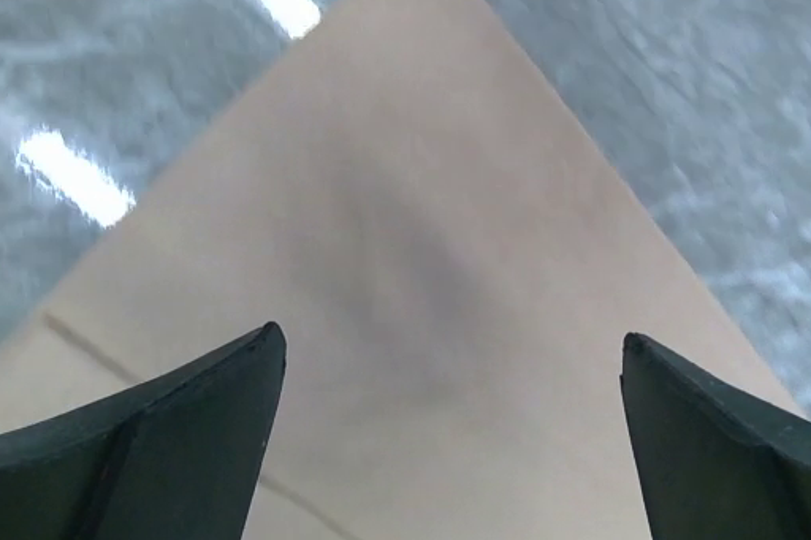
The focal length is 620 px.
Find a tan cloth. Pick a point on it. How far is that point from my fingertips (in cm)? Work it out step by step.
Where the fingertips would meet: pixel (449, 345), depth ≈ 14.9 cm
Tan cloth: pixel (401, 200), depth ≈ 26.7 cm
Ahead = object depth - fingertip depth = 26.7 - 14.9 = 11.8 cm
Right of the fingertips ≈ -2.6 cm
Down from the fingertips ≈ -4.8 cm
Distance = √(ahead² + right² + down²) = √(11.8² + (-2.6)² + (-4.8)²) = 13.0 cm
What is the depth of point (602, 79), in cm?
28.1
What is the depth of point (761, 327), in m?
0.349
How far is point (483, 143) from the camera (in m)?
0.272
